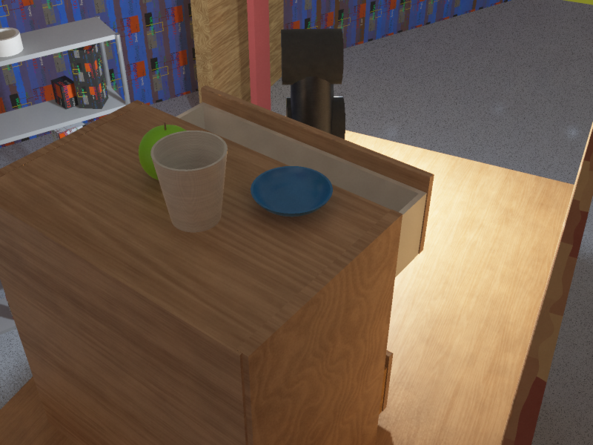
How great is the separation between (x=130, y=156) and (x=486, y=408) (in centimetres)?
74.8

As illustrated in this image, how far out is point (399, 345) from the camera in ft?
4.501

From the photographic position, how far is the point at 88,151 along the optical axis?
3.288 feet

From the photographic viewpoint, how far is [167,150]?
85.4 centimetres

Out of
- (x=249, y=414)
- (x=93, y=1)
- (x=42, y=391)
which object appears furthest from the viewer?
(x=93, y=1)

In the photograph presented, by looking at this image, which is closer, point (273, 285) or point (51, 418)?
point (273, 285)

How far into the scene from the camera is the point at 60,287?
2.971 ft

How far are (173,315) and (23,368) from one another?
1.817 metres

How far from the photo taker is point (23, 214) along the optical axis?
887 mm

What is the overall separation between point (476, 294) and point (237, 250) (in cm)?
79.1

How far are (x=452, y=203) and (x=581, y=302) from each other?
45.20 inches

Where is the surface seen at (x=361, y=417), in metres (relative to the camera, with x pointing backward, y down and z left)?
(-1.069, 0.291, -0.097)

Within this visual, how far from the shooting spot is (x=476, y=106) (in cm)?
376.3

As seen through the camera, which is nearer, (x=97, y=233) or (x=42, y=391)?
(x=97, y=233)

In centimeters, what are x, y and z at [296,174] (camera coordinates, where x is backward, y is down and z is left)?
(-93.4, -6.2, 0.0)

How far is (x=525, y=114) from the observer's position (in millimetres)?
3697

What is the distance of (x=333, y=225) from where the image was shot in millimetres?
872
